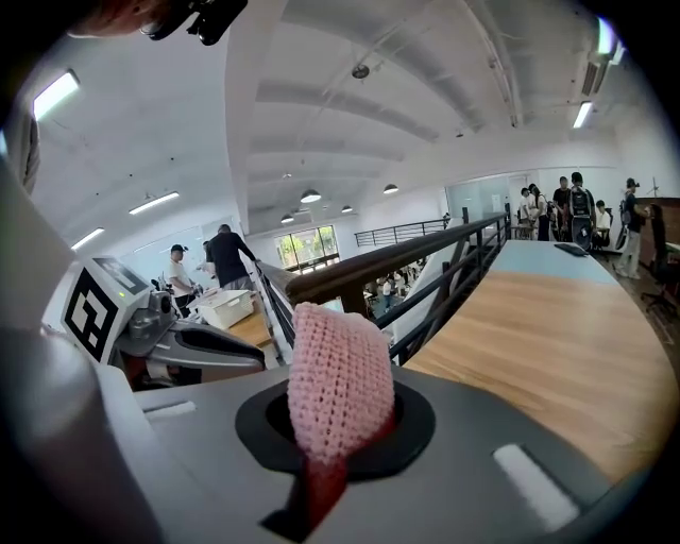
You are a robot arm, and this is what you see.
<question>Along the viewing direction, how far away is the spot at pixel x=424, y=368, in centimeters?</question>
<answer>34.1</answer>
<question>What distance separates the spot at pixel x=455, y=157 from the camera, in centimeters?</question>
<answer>359.7</answer>
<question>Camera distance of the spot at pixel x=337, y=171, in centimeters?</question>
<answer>488.8</answer>
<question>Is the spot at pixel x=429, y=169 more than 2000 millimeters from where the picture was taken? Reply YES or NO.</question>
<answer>YES</answer>
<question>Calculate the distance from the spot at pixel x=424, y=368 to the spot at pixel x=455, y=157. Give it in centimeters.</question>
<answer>600.0</answer>
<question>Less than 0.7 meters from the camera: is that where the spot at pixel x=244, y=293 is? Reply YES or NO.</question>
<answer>NO</answer>
